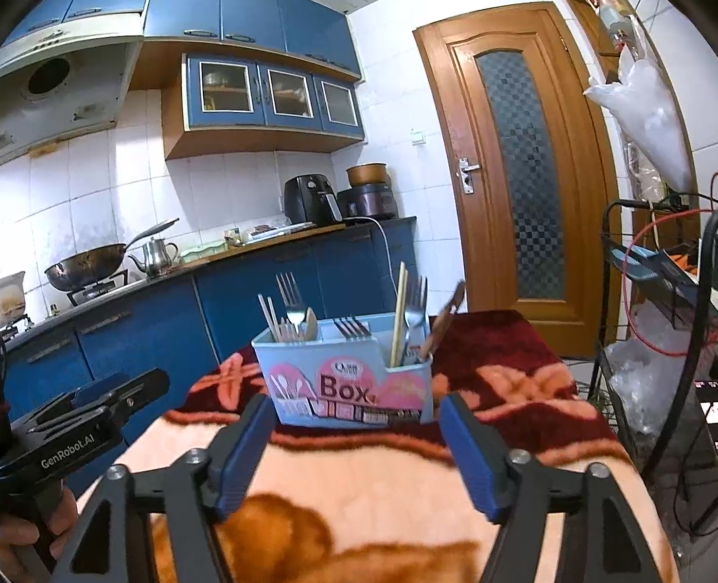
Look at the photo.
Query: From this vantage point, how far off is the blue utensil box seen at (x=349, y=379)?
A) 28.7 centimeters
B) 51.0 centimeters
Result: A) 28.7 centimeters
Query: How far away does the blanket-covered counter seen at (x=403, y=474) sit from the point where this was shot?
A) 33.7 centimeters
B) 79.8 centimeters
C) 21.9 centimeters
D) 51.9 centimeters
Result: C) 21.9 centimeters
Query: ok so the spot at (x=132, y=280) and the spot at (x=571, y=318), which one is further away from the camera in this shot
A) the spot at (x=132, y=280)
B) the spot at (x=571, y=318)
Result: B) the spot at (x=571, y=318)
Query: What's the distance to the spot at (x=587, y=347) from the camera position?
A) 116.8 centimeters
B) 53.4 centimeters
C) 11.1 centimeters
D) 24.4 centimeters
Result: A) 116.8 centimeters
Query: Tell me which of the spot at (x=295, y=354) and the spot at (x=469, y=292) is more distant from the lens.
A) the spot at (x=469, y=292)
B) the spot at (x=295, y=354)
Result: A) the spot at (x=469, y=292)
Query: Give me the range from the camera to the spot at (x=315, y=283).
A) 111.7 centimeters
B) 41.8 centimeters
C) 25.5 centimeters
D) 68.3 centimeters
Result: A) 111.7 centimeters
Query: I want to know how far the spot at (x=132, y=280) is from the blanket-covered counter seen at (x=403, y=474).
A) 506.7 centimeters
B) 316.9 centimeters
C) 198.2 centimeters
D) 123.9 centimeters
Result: D) 123.9 centimeters
